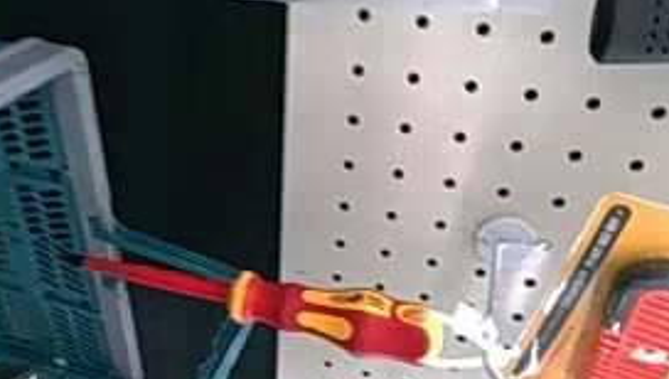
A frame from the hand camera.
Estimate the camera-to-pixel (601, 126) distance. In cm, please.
Pixel (601, 126) sits about 27.4 centimetres away.
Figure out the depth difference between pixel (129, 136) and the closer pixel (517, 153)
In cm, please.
Something like 10.1 centimetres.
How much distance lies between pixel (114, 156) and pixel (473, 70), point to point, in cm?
~27.8 centimetres
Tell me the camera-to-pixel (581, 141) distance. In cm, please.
27.9 centimetres from the camera.
